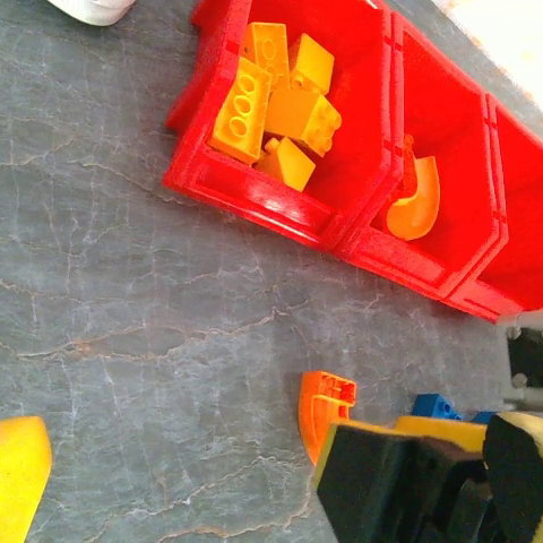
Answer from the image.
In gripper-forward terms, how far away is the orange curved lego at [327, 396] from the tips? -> 0.149 metres
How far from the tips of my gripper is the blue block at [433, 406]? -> 0.283 metres
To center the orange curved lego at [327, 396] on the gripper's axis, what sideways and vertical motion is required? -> right 0.040 metres, then down 0.120 metres
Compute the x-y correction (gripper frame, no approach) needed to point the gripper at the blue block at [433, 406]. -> right 0.129 metres, then down 0.165 metres
